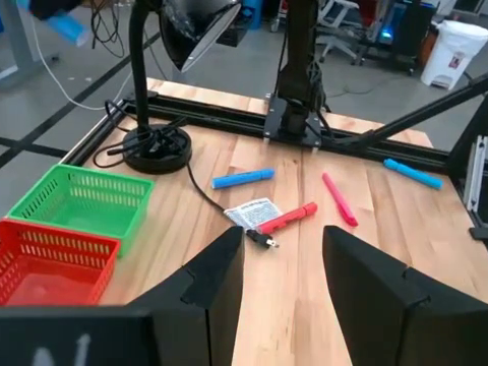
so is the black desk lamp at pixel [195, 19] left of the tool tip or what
Yep
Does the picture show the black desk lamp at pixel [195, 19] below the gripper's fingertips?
Nope
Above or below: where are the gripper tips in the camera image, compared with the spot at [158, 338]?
Above
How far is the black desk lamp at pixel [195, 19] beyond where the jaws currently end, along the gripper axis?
37.6 cm
